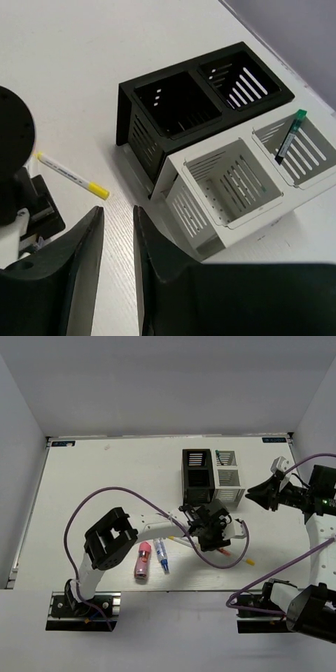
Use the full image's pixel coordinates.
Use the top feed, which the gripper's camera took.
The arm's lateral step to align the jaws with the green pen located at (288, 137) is 195 mm right.
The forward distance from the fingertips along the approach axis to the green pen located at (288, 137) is 181 mm.
